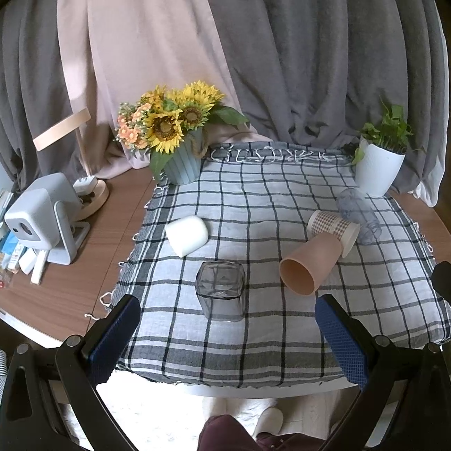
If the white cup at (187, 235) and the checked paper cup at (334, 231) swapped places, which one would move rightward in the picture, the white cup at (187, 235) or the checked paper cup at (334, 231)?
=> the white cup
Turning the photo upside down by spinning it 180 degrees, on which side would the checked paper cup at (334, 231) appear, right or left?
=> left
